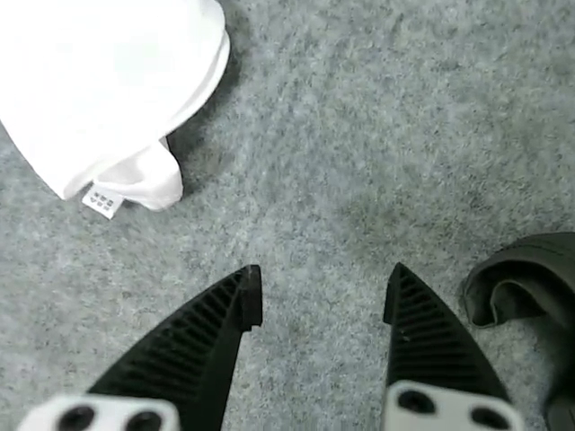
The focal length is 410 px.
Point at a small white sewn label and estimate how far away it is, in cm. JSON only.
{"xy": [104, 201], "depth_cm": 17.1}
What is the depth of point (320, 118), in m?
0.17
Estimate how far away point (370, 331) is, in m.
0.18
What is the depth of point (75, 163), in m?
0.14
